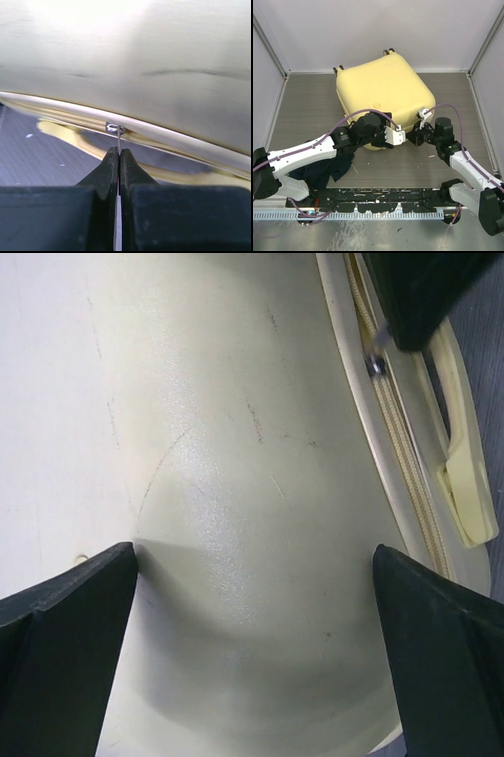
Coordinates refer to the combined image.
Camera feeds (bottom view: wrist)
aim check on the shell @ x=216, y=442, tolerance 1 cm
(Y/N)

N

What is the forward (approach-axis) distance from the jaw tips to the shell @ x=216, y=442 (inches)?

1.4 in

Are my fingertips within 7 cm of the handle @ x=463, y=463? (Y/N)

N

